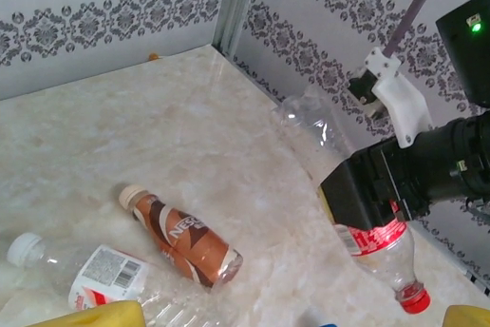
If you rotated the image a full 360 degrees, which side of the red cap at (418, 301) would the white cap at (22, 246) be on, left or right? left
If the red cap at (418, 301) and the white cap at (22, 246) swapped places, on which side of the red cap at (418, 301) would the white cap at (22, 246) then be in the image, right or left? right
From the camera's view, if a tape measure were pulled out from the gripper to reach the orange bottle at (205, 259), which way would it extend, right or left? left
